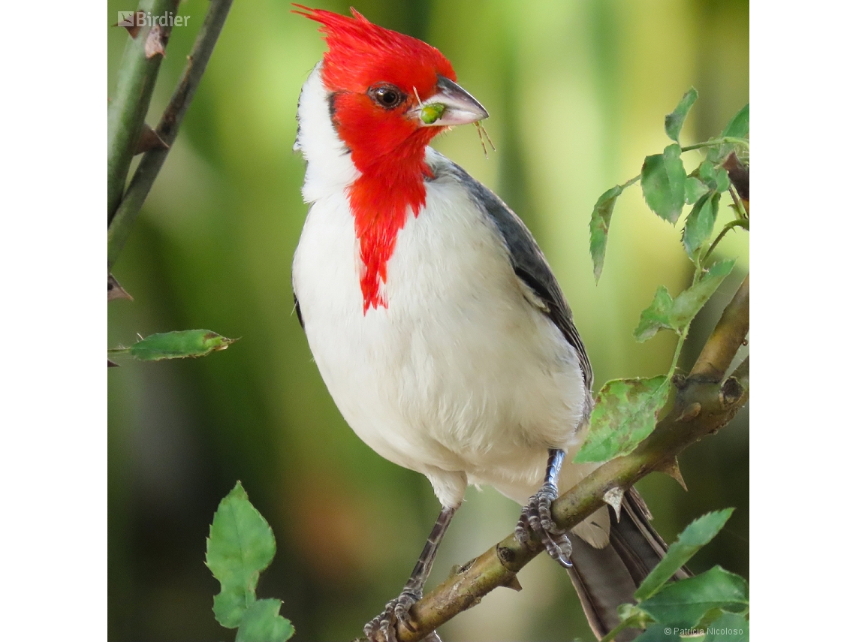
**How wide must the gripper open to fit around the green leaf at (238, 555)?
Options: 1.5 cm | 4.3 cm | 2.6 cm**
1.5 cm

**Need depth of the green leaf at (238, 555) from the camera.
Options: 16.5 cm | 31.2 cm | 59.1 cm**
31.2 cm

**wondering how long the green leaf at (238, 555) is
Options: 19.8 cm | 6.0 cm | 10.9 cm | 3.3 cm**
3.3 cm

